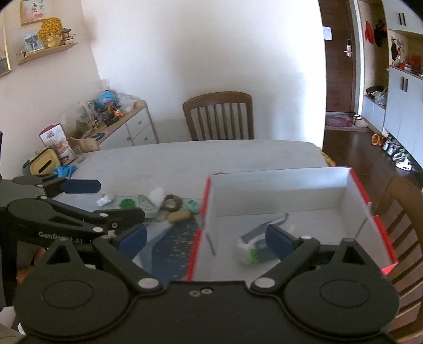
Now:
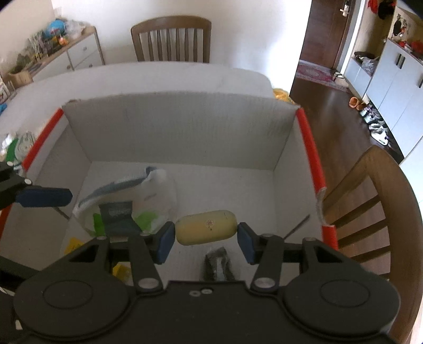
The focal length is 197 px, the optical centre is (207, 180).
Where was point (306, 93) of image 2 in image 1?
[334, 142]
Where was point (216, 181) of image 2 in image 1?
[309, 219]
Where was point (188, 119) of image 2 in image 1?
[296, 184]
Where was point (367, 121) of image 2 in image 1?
[389, 153]
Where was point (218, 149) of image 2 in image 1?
[309, 200]
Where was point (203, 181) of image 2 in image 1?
[302, 221]
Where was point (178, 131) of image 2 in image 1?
[289, 192]
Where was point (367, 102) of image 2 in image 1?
[386, 135]
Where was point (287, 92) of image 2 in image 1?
[319, 147]
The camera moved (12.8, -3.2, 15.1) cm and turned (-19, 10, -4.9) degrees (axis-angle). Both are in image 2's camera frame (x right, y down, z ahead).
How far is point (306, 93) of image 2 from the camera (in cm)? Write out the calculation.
Match in image 1: (334, 142)
Lens distortion: too large to triangulate
Depth by eye ≈ 171.0 cm
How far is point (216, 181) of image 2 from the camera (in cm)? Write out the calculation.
Match in image 1: (309, 219)
Lens distortion: too large to triangulate
Depth by eye ≈ 24.4 cm
